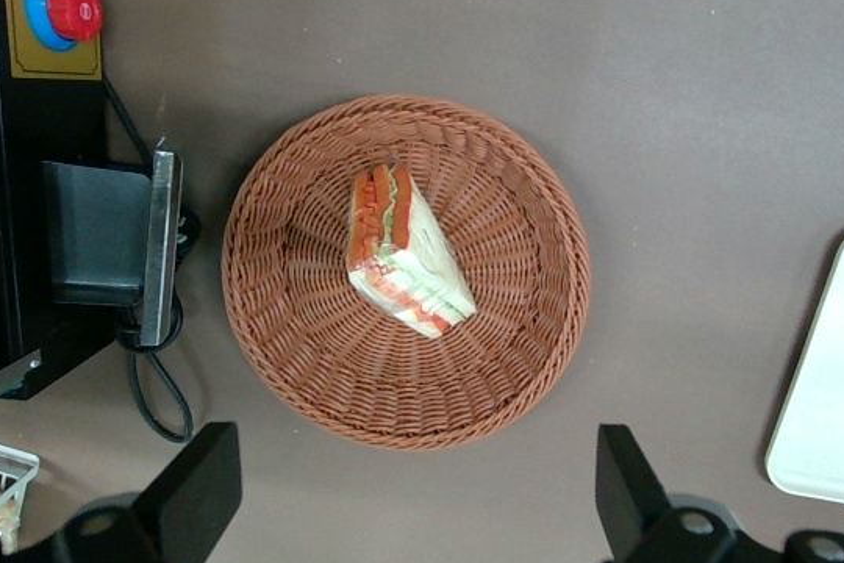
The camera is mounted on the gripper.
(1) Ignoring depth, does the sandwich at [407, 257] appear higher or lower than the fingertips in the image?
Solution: higher
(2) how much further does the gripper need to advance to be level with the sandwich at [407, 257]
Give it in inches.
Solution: 9.2 inches
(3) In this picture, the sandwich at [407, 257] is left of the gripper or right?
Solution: left
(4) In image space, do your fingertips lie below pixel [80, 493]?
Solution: no
